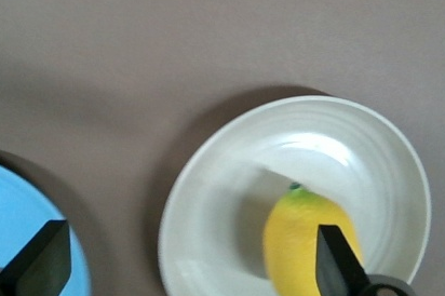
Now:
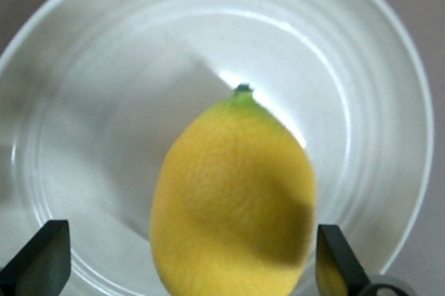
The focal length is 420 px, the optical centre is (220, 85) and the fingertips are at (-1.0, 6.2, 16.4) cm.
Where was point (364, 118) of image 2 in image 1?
[383, 182]
